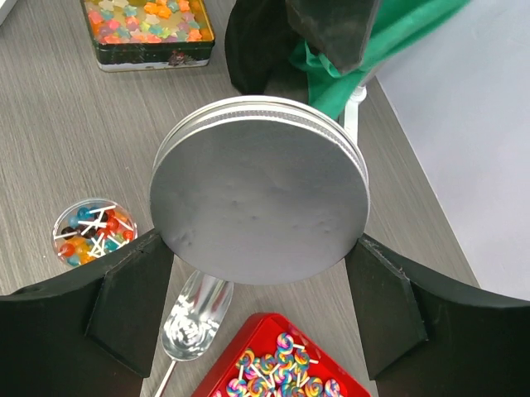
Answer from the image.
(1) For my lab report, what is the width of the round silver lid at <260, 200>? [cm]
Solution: 7.5
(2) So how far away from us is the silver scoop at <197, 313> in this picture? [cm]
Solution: 39.0
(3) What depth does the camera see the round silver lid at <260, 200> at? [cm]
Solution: 11.4
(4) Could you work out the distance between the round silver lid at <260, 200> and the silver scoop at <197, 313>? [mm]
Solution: 319
